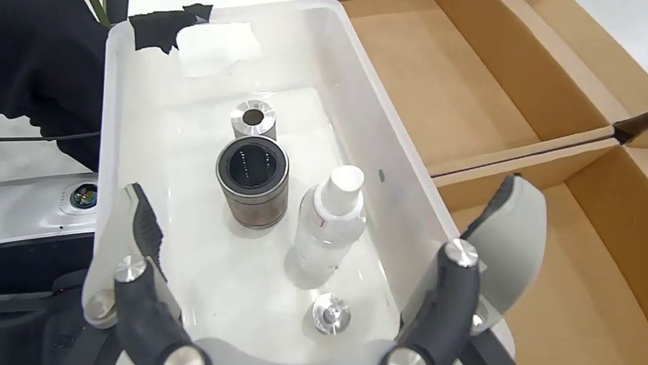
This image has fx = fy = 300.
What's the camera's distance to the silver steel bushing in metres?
Roughly 0.259 metres

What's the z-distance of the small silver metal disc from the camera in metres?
Roughly 0.230 metres

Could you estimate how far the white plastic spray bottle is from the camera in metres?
Roughly 0.153 metres

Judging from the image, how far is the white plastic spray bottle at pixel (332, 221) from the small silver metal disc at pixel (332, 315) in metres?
Roughly 0.118 metres

